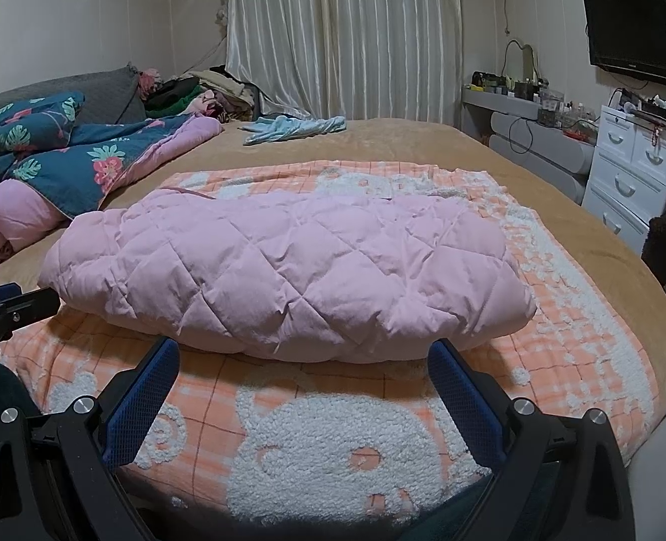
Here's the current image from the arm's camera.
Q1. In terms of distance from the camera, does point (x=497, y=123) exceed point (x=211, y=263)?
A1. yes

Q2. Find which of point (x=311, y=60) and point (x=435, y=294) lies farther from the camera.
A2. point (x=311, y=60)

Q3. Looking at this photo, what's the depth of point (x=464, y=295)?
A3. 26.1 cm

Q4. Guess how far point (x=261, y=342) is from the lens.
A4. 27.8 cm

